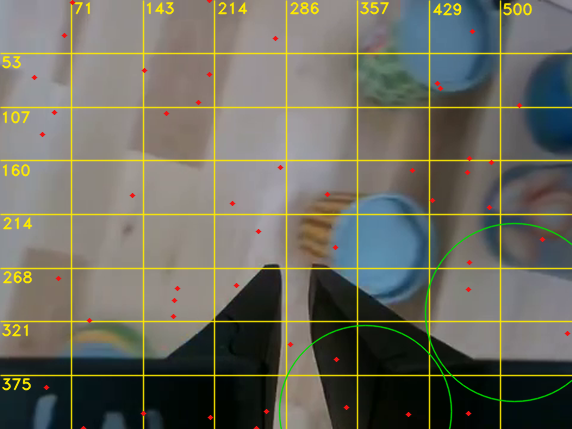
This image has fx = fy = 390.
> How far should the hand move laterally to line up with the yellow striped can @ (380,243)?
My estimate is 60mm right.
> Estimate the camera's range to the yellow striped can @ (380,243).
224mm from the camera.
